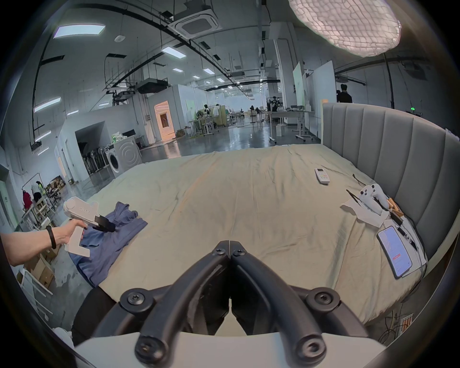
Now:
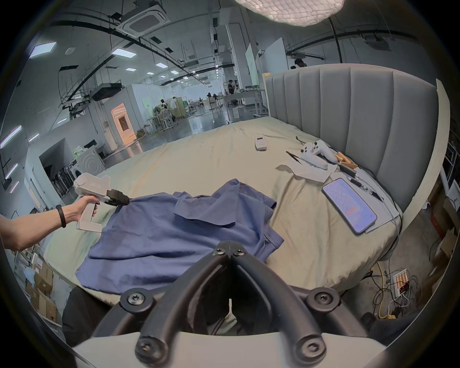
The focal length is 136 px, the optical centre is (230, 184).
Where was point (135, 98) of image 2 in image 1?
[179, 99]
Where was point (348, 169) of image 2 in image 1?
[397, 217]
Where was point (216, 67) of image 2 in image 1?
[260, 81]
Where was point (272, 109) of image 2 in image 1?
[326, 137]
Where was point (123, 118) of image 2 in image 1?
[165, 115]
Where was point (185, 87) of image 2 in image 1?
[228, 96]
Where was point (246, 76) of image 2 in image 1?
[290, 95]
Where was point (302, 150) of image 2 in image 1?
[362, 192]
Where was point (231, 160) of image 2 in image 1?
[296, 189]
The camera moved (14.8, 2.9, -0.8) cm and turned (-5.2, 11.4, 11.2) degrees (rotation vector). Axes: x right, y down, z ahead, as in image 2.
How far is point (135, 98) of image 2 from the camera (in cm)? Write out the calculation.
Match in image 1: (179, 99)
Lens distortion: too large to triangulate
Depth by eye ≈ 465.3 cm
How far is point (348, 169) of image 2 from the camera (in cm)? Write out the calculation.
Match in image 1: (397, 217)
Lens distortion: too large to triangulate
Depth by eye ≈ 32.6 cm
